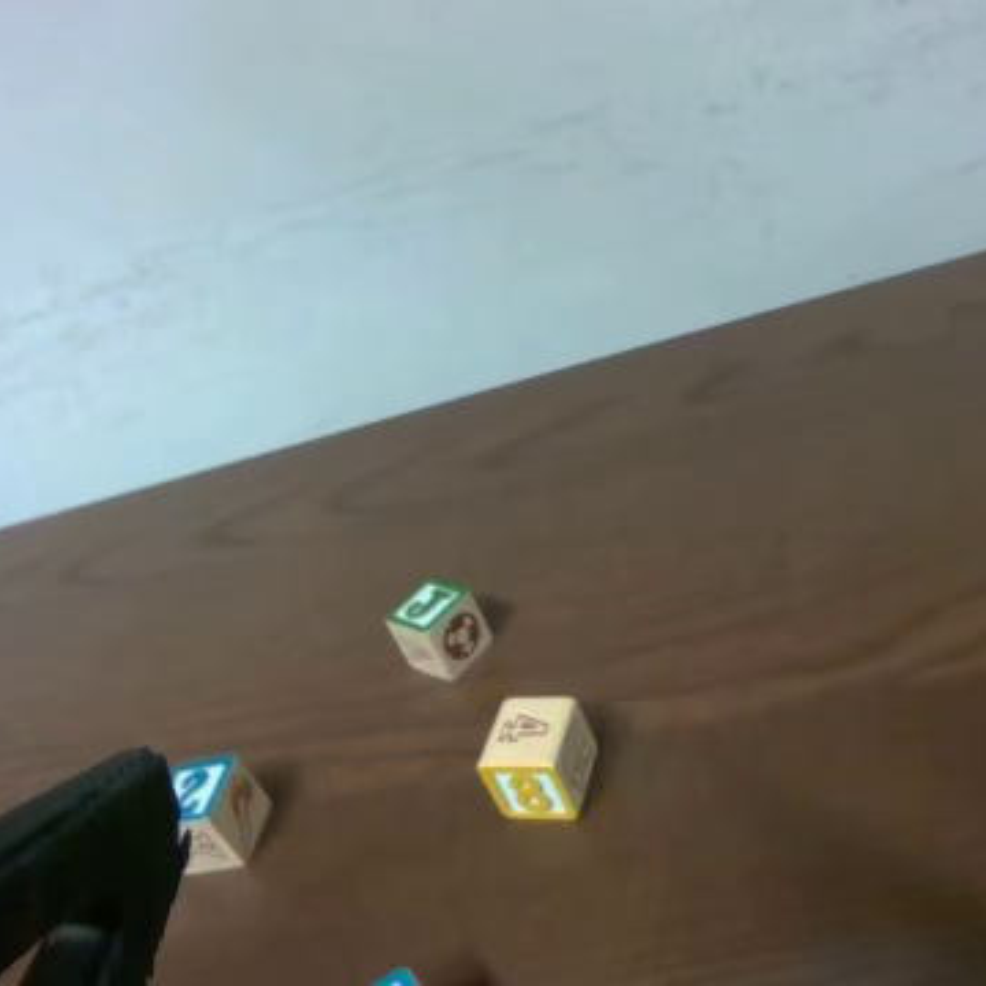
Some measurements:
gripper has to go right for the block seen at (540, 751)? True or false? false
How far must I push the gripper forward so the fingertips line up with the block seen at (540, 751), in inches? about 6.5 in
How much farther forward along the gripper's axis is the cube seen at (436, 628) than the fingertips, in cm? about 24.8 cm
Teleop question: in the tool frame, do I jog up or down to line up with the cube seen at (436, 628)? down
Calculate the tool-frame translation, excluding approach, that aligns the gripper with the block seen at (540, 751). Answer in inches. 0.8 in to the left, then 5.3 in down
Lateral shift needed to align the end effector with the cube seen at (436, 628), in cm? 7.0 cm to the left
